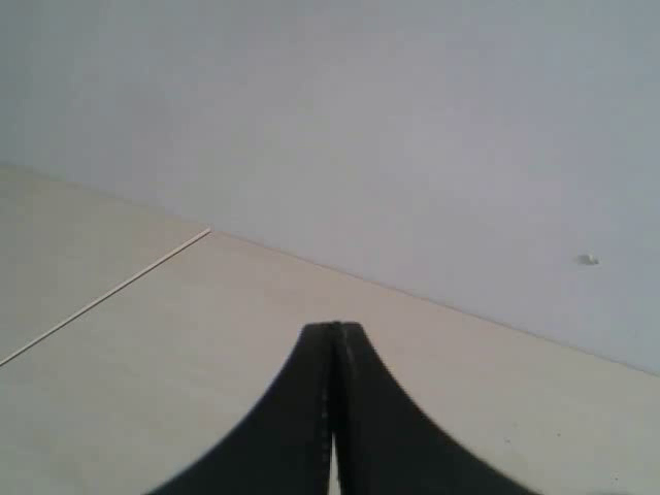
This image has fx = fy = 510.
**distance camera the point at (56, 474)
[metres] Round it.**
0.36 metres

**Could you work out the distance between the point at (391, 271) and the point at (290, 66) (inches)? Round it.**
12 inches

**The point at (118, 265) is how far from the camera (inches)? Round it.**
25 inches

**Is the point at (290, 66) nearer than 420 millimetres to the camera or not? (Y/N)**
N

